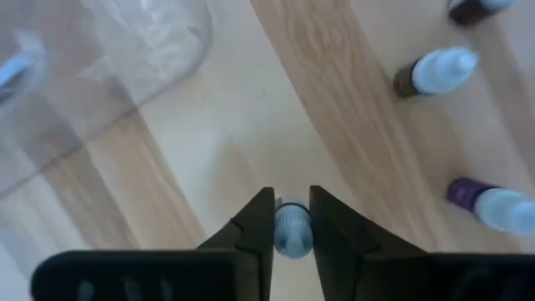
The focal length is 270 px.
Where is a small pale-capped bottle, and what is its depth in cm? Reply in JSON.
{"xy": [292, 234], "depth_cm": 8.6}
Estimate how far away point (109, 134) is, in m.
0.167
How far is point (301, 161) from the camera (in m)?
0.157
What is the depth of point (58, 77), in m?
0.167
